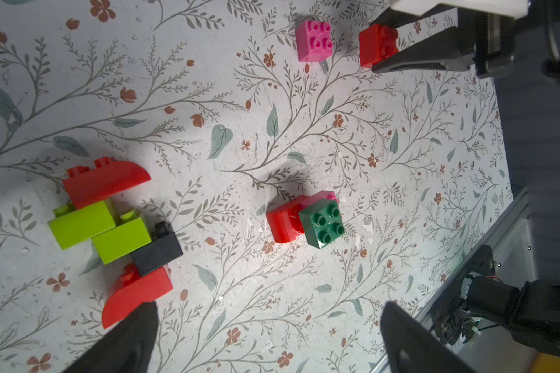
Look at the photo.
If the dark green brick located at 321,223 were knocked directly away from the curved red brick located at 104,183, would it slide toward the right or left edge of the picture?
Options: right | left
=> right
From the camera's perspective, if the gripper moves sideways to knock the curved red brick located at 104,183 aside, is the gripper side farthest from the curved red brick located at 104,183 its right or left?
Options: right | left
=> right
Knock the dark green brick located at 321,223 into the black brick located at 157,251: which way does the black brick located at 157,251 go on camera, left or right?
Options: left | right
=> left
